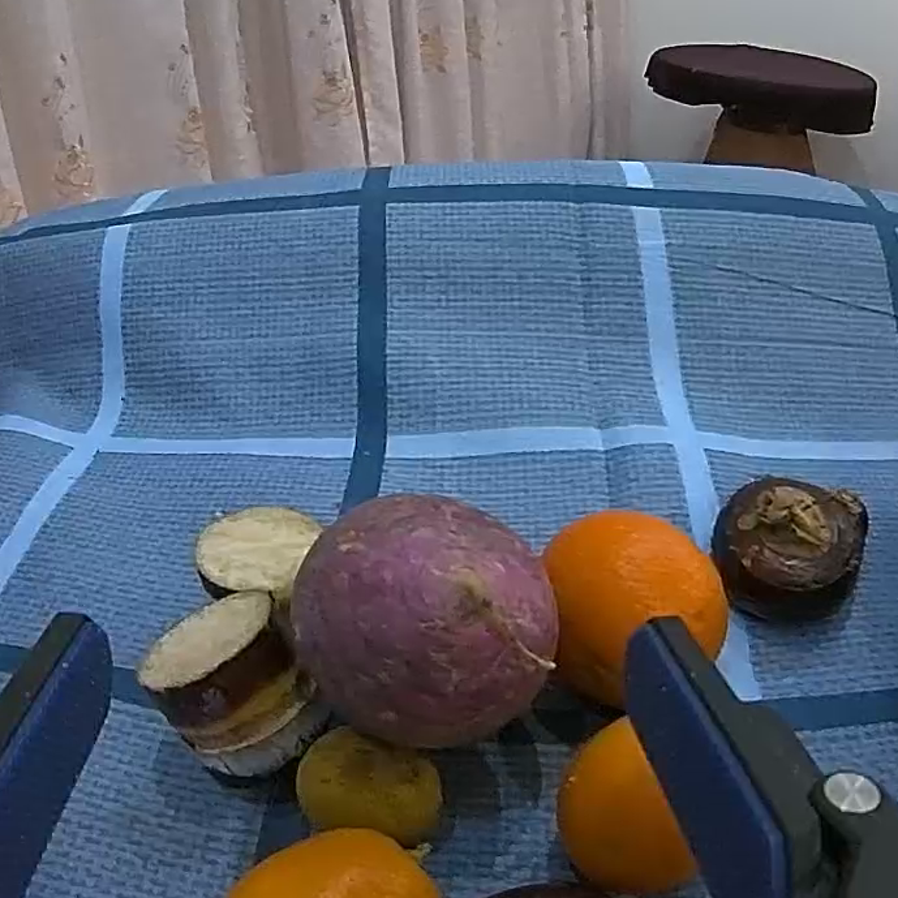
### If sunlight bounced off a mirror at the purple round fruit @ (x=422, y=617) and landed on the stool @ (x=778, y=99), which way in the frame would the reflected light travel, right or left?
Right.

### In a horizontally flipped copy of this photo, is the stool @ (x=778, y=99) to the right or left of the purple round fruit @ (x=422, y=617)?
Left.

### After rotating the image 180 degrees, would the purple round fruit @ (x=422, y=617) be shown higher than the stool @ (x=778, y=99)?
Yes.

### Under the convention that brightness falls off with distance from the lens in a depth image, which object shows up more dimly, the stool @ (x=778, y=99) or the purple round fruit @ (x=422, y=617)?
The stool.

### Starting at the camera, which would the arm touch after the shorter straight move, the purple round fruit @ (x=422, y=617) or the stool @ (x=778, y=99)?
The purple round fruit.

